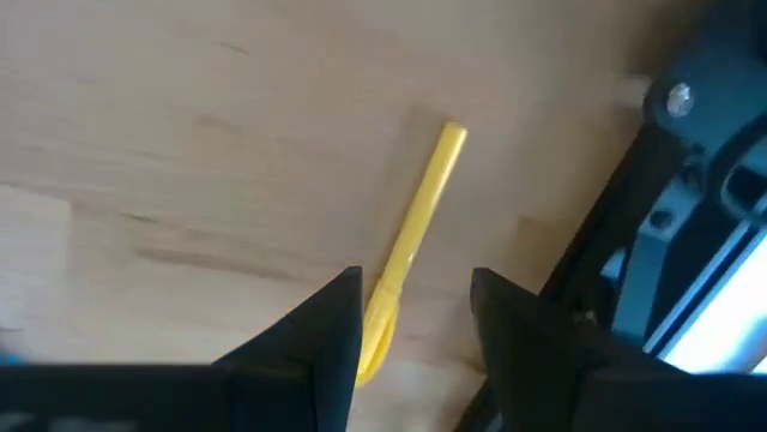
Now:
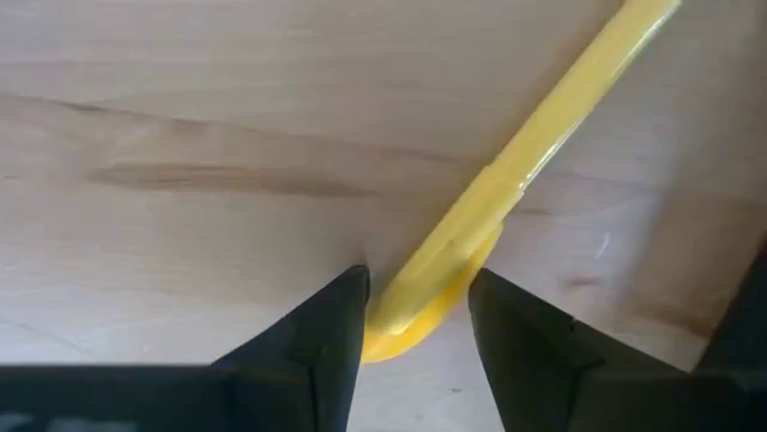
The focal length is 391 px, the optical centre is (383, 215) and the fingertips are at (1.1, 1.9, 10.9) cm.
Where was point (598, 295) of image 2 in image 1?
[425, 346]
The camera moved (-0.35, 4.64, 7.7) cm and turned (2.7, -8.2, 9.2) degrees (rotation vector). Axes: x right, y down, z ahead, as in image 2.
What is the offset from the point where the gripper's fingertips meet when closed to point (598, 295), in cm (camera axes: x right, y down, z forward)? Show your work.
In image 1: (425, 346)
Lens distortion: small
Without the rotation = (425, 346) rotated by (-2.7, 8.2, -9.2) degrees = (507, 358)
Shift in x = 507 - 598 = -91 px
Pixels from centre = 507 - 383 = 124 px
Depth = (focal length * move right - pixels from centre * move ahead) / shift = (391 * (-0.35) - 124 * 7.7) / (-91) = (-136.85 - 954.8) / (-91) = -1091.65 / (-91) = 12.0 cm
Right of the camera = (x - centre x) * depth / focal length = (598 - 383) * 12.0 / 391 = 6.6 cm
Down from the camera = (y - centre y) * depth / focal length = (295 - 215) * 12.0 / 391 = 2.5 cm
Offset = (right, down, depth) - fingertips = (6.6, 2.5, 12.0) - (1.1, 1.9, 10.9) = (5.5, 0.6, 1.1) cm
Between the fingers? no
